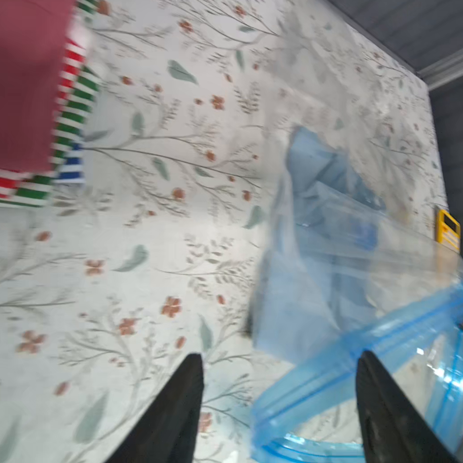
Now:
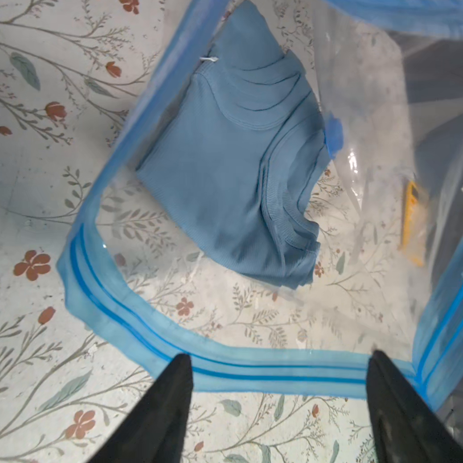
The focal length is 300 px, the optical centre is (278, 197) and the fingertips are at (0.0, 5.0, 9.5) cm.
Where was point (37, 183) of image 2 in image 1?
[171, 248]
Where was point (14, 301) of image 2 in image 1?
[162, 333]
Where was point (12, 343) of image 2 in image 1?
[163, 362]
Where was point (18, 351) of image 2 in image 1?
[166, 368]
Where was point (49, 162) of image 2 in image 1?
[176, 232]
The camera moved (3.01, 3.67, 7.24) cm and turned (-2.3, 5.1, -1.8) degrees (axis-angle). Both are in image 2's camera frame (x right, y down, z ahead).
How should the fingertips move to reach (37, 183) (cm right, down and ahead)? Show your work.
Same point in image 1: (171, 248)
Lens distortion: small
Without the rotation = (171, 248) rotated by (2.3, -5.1, 1.8) degrees = (139, 233)
Shift in x = 139 - 37 = 102 px
Pixels from centre = 139 - 278 = -139 px
Depth = (focal length * move right - pixels from centre * move ahead) / shift = (300 * 3.01 - (-139) * 7.24) / 102 = (903 - (-1006.36)) / 102 = 1909.36 / 102 = 18.7 cm
Right of the camera = (x - centre x) * depth / focal length = (37 - 278) * 18.7 / 300 = -15.0 cm
Down from the camera = (y - centre y) * depth / focal length = (183 - 197) * 18.7 / 300 = -0.9 cm
From the fingertips = (right, down, depth) - fingertips = (-15.0, -0.9, 18.7) - (0.0, 5.0, 9.5) = (-15.0, -5.9, 9.2) cm
Would the fingertips close on that exact spot? no
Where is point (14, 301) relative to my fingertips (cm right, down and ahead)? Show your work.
Same point in image 1: (162, 333)
Lens distortion: small
Without the rotation = (162, 333) rotated by (2.3, -5.1, 1.8) degrees = (128, 320)
Shift in x = 128 - 14 = 114 px
Pixels from centre = 128 - 278 = -150 px
Depth = (focal length * move right - pixels from centre * move ahead) / shift = (300 * 3.01 - (-150) * 7.24) / 114 = (903 - (-1086)) / 114 = 1989 / 114 = 17.4 cm
Right of the camera ~ -15.3 cm
Down from the camera ~ 5.7 cm
From the fingertips = (right, down, depth) - fingertips = (-15.3, 5.7, 17.4) - (0.0, 5.0, 9.5) = (-15.3, 0.7, 7.9) cm
Would the fingertips close on that exact spot? no
